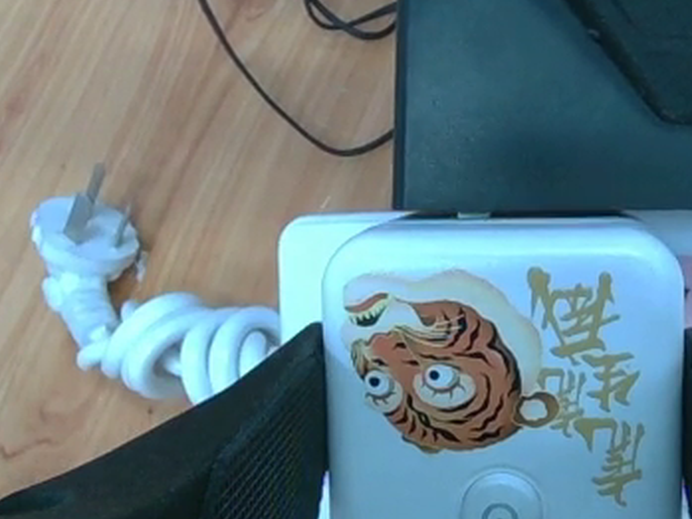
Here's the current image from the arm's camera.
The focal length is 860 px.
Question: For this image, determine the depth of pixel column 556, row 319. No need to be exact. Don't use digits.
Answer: one hundred twenty-six millimetres

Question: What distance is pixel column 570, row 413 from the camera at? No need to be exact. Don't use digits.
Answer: one hundred twenty-four millimetres

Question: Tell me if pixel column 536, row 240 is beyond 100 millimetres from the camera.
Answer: yes

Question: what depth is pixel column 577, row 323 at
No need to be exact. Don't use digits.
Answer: one hundred twenty-five millimetres

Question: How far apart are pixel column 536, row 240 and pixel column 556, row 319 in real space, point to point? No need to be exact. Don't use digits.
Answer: thirteen millimetres

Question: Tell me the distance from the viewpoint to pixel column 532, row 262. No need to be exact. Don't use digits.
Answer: one hundred twenty-eight millimetres

